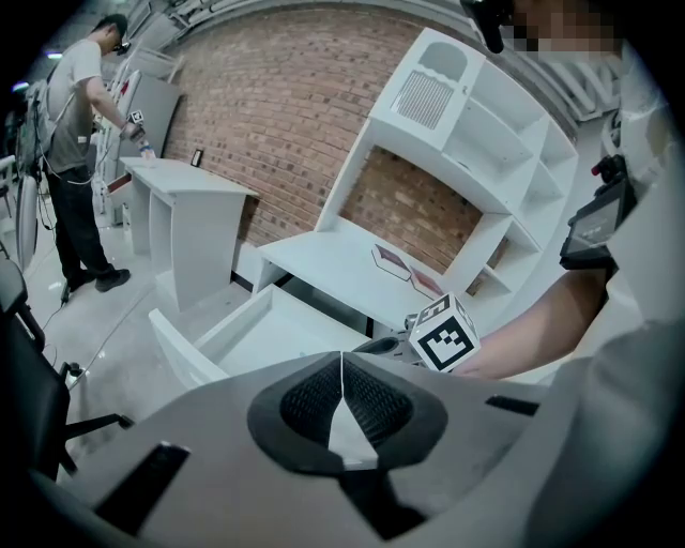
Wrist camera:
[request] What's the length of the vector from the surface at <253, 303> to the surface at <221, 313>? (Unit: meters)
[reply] 0.833 m
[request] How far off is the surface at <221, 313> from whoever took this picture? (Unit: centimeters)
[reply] 92.1 cm
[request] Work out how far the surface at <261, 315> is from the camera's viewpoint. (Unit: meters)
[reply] 0.427 m
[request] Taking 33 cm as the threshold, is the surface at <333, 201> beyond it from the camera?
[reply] yes
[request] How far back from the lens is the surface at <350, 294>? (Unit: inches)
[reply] 14.5 in
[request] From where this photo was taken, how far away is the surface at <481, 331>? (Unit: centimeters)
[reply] 65.5 cm
